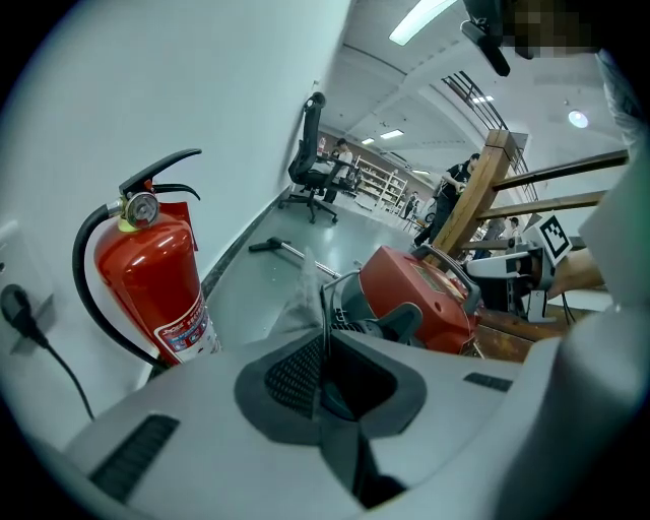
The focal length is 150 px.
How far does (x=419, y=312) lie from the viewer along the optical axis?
116mm

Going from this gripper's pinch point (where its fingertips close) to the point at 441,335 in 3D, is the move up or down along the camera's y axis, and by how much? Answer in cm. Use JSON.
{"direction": "down", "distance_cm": 3.2}

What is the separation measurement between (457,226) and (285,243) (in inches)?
42.13

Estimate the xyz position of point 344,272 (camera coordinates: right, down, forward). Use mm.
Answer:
(125, 101, 951)

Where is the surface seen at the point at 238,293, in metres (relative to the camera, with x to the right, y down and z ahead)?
(-0.339, 0.143, 0.543)

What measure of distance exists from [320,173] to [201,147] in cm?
114.8

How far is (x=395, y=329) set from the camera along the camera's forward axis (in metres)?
0.135

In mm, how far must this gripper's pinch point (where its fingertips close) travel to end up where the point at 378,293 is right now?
100

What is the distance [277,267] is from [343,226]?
3.743 ft

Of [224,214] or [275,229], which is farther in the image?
[275,229]

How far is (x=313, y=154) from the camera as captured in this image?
1173 millimetres

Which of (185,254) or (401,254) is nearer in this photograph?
(185,254)

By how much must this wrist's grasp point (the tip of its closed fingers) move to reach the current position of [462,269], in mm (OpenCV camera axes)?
(194, -34, 69)

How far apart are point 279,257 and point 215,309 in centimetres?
42.5

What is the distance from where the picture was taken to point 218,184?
0.386 meters

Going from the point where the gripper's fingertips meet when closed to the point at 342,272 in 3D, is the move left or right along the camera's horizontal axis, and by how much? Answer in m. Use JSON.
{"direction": "right", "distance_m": 0.103}

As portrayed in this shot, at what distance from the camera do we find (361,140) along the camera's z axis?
4650 mm

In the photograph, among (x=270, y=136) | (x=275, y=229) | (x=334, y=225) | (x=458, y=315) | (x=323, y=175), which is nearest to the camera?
(x=458, y=315)

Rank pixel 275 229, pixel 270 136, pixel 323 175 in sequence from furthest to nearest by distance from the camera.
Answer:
1. pixel 323 175
2. pixel 275 229
3. pixel 270 136

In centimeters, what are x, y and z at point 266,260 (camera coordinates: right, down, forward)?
(-29.9, 2.0, 75.5)

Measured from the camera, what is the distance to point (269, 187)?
1.056 meters

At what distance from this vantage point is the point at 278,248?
83.9 cm

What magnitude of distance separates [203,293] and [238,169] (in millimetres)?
458

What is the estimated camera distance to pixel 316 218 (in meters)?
1.606

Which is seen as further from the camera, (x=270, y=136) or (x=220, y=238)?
(x=270, y=136)

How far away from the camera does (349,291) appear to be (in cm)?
24.1

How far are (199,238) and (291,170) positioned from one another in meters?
1.218
